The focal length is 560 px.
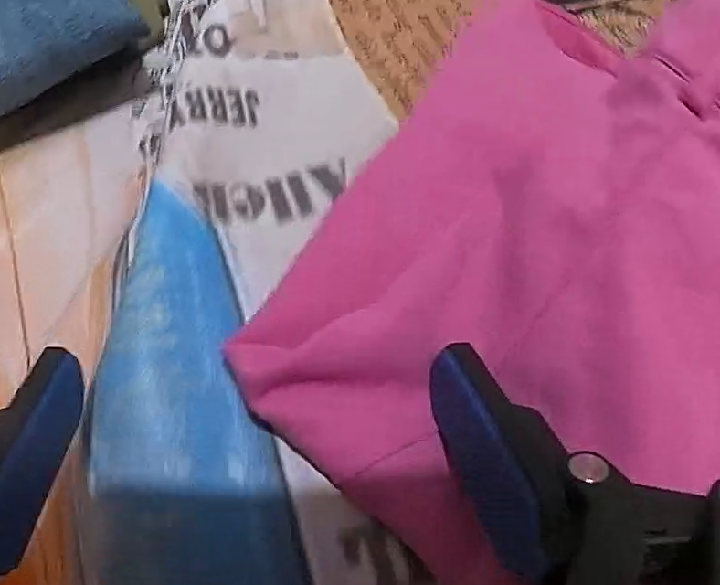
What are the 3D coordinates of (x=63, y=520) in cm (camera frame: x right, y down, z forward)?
(-6.6, 5.6, 11.1)

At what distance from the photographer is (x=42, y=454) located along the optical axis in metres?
0.085

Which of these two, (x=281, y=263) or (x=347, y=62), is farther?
(x=347, y=62)

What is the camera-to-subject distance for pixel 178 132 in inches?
5.80

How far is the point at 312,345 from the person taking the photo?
0.400 ft

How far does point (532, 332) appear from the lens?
12.9 cm

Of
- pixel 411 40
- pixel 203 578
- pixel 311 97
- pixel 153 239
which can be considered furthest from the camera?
pixel 411 40

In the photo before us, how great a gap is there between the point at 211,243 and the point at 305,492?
0.065 meters

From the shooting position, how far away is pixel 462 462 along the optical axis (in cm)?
9.9

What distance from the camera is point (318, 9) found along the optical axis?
19.3 cm

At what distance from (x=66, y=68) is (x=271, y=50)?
7.6 cm

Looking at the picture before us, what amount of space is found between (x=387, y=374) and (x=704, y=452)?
0.076m

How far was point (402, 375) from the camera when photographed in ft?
0.399

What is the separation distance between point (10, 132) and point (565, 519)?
0.222 m

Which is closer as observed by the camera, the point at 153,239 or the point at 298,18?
the point at 153,239

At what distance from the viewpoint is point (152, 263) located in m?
0.132

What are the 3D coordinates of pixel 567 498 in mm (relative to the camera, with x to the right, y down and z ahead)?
(32, 31, 77)
